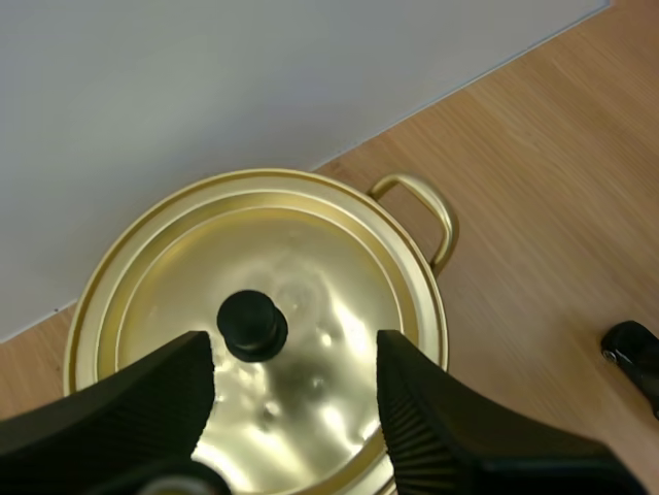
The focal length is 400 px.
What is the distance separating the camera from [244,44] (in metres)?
0.176

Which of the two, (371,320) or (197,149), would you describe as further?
(197,149)

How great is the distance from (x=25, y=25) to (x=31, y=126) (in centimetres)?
4.0

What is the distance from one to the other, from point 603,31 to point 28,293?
489 mm

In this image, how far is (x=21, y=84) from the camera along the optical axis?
0.137m

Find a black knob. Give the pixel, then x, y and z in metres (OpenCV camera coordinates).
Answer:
(252,325), at (-0.033, 0.031, 0.158)

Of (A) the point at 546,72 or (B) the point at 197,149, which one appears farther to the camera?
(A) the point at 546,72

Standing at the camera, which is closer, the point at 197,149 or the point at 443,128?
the point at 197,149

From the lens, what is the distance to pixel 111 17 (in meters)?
0.136

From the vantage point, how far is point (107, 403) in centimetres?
7.2

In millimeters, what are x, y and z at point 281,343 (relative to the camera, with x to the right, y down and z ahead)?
(-24, 42, 174)

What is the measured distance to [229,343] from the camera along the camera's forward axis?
15.7 centimetres

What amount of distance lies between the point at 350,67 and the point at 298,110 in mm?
39

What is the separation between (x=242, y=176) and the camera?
0.209 meters

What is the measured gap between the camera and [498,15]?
27.5 cm

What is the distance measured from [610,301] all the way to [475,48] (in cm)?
20.1

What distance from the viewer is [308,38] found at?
19.4cm

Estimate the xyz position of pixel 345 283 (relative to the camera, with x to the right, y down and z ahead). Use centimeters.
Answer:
(0.4, 1.8, 19.4)
